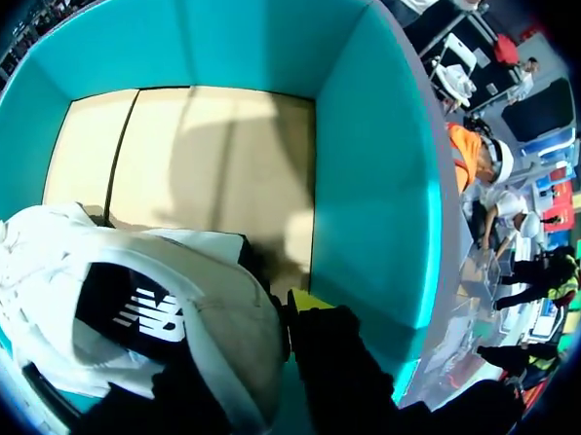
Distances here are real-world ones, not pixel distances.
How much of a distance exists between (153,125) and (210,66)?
0.084 meters

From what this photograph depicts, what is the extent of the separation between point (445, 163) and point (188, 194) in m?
0.379

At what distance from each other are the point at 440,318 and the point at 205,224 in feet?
1.215

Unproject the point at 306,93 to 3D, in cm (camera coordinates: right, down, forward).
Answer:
(1.9, -13.4, 19.5)

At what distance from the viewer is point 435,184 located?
68mm

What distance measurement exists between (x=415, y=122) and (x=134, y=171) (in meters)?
0.227

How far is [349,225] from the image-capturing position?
132mm

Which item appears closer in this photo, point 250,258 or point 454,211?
point 250,258

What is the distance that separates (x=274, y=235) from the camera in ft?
0.610

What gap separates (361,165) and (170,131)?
179 millimetres

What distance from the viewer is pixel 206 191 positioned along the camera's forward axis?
17.4 centimetres

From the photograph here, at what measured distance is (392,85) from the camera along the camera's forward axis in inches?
3.32

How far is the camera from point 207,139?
177mm

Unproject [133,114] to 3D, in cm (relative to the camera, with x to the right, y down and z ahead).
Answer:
(-17.3, -11.5, 15.7)

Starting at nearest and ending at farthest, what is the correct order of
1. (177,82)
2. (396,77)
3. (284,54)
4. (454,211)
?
(396,77), (284,54), (177,82), (454,211)

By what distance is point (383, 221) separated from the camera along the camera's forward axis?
0.097 meters

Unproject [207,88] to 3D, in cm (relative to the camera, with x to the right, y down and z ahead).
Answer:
(-8.9, -14.1, 17.8)

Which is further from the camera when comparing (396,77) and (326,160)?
(326,160)

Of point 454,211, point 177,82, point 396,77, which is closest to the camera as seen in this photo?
point 396,77

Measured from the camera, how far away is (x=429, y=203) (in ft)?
0.225

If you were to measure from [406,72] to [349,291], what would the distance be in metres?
0.132

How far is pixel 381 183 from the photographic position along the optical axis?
100 millimetres
